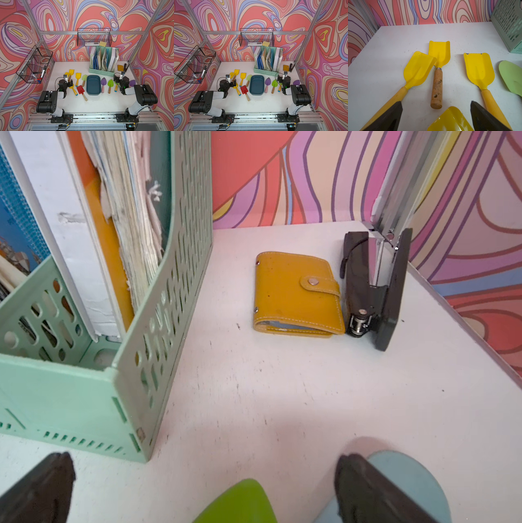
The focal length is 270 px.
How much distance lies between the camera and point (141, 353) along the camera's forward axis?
0.151 m

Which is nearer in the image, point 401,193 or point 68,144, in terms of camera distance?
point 68,144

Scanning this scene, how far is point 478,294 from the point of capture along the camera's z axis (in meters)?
0.343

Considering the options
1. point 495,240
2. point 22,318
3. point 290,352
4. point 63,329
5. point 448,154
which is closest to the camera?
point 22,318

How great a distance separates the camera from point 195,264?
265mm

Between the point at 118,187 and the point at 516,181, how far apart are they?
0.357 m

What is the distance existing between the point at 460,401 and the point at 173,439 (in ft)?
0.743

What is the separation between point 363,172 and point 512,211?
181mm

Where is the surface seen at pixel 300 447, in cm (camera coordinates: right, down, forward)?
(2.5, 7.8, 20.3)

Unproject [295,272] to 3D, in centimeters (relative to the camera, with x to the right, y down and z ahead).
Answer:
(3.5, -5.7, 32.1)

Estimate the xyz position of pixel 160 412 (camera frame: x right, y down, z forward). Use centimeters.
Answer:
(-7.4, 5.8, 19.1)

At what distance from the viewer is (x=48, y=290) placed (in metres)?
0.180

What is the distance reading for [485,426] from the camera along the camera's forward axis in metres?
0.241

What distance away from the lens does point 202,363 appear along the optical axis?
0.237 meters

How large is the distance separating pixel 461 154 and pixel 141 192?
368mm

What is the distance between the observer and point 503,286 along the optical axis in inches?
12.57

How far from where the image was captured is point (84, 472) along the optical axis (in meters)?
0.165

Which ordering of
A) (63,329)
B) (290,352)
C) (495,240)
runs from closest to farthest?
(63,329)
(290,352)
(495,240)

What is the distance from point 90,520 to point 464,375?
0.996 ft

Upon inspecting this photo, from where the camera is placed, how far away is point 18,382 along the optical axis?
12.6cm

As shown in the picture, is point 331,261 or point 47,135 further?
point 331,261

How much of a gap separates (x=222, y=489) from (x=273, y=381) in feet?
0.286

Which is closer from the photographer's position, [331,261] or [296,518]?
[296,518]
